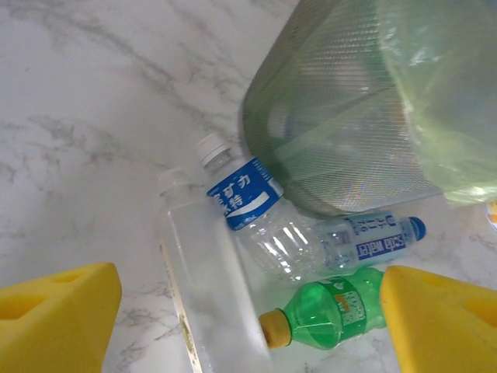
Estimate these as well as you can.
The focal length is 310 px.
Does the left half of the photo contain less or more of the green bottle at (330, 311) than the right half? Less.
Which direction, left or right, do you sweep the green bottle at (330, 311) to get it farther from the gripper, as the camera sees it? Right.
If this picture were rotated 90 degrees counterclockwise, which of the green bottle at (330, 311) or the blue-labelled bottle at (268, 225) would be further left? The blue-labelled bottle.
